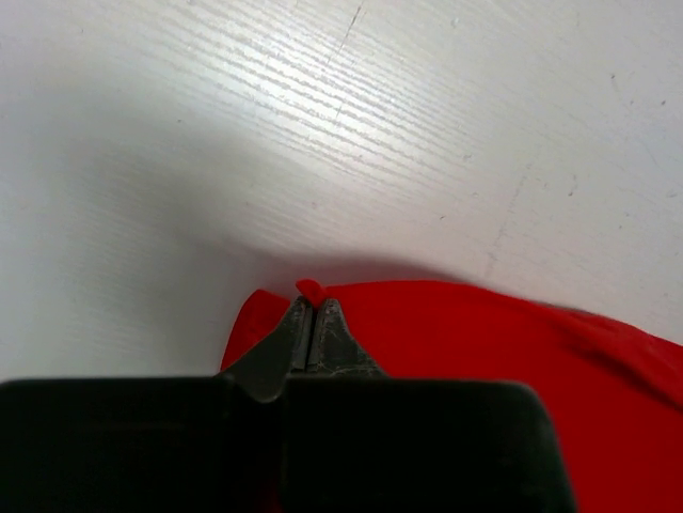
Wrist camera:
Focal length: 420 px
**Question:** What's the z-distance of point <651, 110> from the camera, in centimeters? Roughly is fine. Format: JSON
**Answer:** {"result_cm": 22}

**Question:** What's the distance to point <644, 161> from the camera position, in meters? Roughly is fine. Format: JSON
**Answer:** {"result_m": 0.23}

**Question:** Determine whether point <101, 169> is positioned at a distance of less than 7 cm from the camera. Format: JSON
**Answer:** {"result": false}

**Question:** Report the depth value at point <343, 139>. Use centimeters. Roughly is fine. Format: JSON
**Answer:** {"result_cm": 19}

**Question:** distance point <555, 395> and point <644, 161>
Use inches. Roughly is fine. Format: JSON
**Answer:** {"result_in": 6}

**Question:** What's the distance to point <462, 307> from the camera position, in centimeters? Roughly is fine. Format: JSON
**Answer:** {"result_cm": 24}

